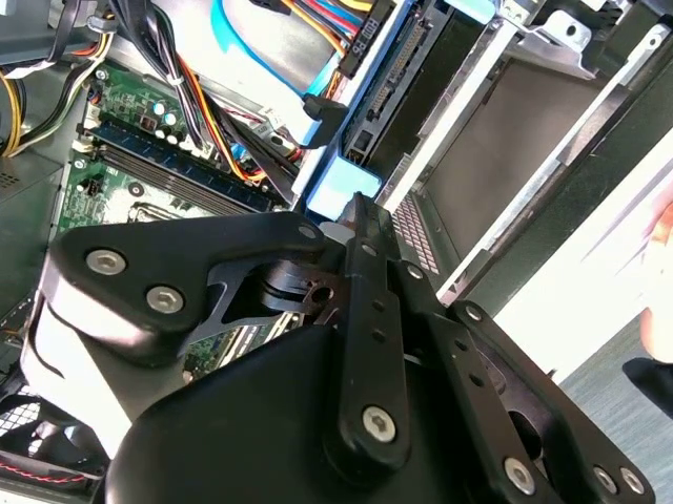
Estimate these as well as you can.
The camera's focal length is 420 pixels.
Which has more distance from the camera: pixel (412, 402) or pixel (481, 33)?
pixel (481, 33)
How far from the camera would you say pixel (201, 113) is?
24.3 centimeters
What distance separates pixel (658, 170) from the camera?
33.3 centimeters
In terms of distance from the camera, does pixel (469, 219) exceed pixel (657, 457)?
no
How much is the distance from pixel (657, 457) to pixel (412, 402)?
248.9 centimeters
